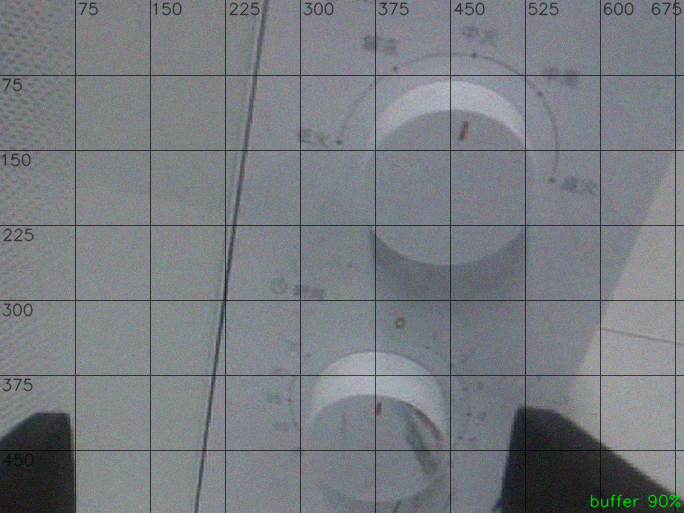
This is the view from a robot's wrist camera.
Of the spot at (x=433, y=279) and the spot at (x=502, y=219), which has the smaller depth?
spot at (x=502, y=219)
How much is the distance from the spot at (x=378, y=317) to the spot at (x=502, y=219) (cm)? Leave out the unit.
4.8
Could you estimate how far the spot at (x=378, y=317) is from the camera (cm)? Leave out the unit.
19.8
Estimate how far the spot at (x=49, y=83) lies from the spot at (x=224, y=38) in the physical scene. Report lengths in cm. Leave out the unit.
4.5
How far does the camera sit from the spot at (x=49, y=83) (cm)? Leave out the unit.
17.9
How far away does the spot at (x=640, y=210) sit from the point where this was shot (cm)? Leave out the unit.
17.9
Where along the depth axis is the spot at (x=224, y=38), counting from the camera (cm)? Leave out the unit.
17.0
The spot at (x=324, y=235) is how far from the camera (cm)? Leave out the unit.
18.9
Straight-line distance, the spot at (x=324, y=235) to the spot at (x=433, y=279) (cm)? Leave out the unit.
2.9
